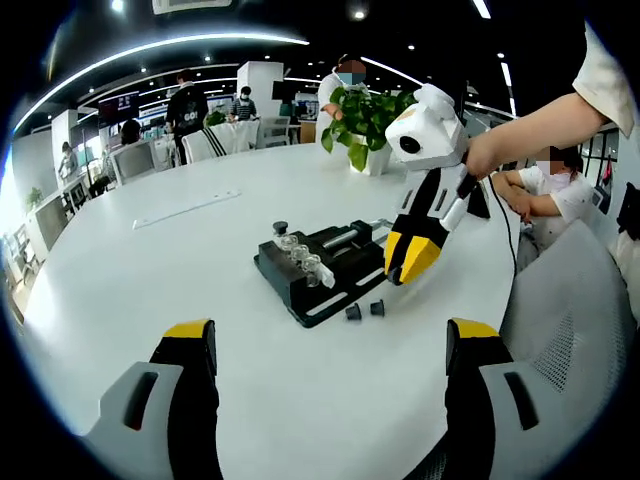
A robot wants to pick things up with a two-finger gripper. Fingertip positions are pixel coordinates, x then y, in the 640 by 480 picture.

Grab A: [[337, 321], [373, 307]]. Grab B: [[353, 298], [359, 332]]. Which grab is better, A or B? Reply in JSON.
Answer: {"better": "B", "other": "blocked"}

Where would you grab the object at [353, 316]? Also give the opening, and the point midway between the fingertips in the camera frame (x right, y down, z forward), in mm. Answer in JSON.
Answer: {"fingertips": [[345, 331], [359, 299]], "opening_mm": 48, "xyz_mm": [29, 91, 220]}

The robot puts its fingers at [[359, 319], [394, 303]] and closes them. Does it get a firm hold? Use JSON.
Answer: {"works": false, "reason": "blocked"}

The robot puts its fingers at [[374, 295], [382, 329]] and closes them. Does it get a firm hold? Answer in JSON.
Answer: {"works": true}

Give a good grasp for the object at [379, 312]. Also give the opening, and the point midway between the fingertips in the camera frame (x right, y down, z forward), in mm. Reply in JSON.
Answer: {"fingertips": [[375, 296], [378, 327]], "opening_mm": 46, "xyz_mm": [57, 90, 225]}

